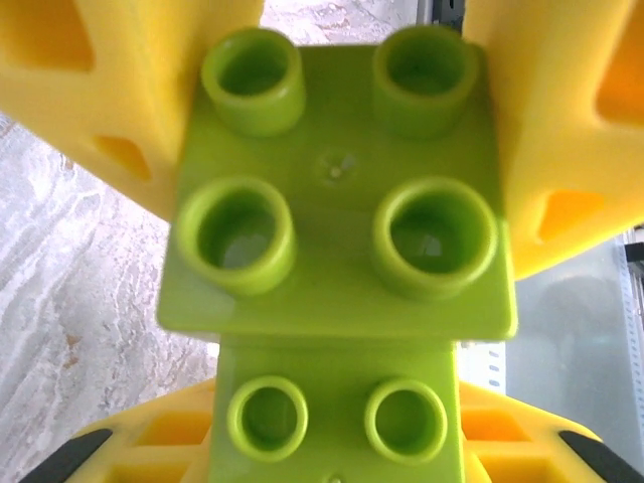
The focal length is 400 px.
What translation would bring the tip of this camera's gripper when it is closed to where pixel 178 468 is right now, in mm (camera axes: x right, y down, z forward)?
(-21, -4, -40)

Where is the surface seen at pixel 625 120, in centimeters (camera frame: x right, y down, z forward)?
(2.4, -1.0, 3.1)

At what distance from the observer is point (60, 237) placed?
0.146 metres

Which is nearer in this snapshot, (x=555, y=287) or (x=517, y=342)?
(x=517, y=342)

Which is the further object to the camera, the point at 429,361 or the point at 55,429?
the point at 55,429

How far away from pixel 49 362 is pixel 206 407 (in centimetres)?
10.3

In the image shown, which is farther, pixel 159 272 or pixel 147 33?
pixel 159 272

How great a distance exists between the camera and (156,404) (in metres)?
0.071

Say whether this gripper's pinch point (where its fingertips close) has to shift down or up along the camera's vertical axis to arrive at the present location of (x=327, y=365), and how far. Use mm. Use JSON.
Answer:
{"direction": "up", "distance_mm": 19}

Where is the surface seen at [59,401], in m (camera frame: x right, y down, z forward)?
(-0.093, 0.056, 0.136)

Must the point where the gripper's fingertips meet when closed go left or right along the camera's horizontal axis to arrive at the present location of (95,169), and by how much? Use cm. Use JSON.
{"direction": "left", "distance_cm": 2.8}

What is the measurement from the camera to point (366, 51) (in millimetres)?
46

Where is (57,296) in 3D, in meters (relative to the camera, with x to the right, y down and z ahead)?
(-0.098, 0.020, 0.142)

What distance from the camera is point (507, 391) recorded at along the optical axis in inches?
12.72

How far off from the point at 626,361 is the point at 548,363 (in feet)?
0.791

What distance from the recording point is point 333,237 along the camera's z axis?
0.041m

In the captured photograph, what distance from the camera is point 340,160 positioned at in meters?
0.043

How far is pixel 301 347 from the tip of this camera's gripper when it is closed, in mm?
48

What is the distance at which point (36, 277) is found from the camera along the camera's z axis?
0.139 meters

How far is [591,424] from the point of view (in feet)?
1.360

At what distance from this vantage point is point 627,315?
1.865 feet

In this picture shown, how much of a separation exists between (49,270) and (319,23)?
8.69 inches

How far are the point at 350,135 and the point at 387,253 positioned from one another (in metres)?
0.015

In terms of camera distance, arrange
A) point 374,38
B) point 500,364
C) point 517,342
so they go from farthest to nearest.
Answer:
point 517,342
point 500,364
point 374,38

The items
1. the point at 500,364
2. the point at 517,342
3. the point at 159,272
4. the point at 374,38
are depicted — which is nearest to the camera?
the point at 159,272

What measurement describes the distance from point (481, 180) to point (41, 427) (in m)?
0.160

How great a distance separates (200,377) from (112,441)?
11.3 cm
